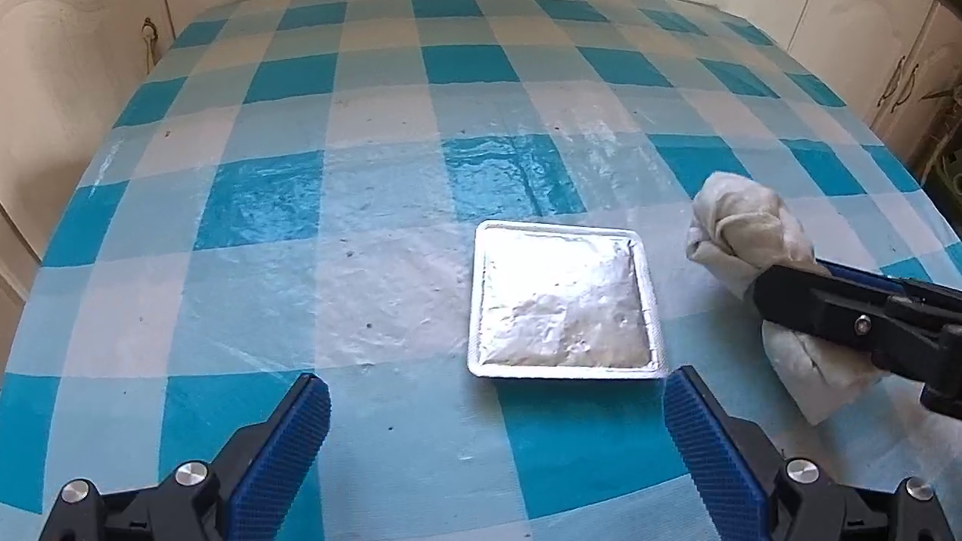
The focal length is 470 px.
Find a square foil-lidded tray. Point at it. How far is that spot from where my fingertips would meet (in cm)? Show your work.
Where the fingertips would meet: pixel (494, 372), depth: about 13.1 cm
Square foil-lidded tray: pixel (563, 300), depth: about 15.1 cm
Ahead = object depth - fingertip depth = 15.1 - 13.1 = 2.0 cm
Right of the fingertips: about 2.2 cm
Down from the fingertips: about -1.9 cm
Total distance = sqrt(ahead^2 + right^2 + down^2) = sqrt(2.0^2 + 2.2^2 + (-1.9)^2) = 3.5 cm
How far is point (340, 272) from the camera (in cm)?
16.4
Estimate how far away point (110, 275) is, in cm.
14.8
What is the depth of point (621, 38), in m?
0.339
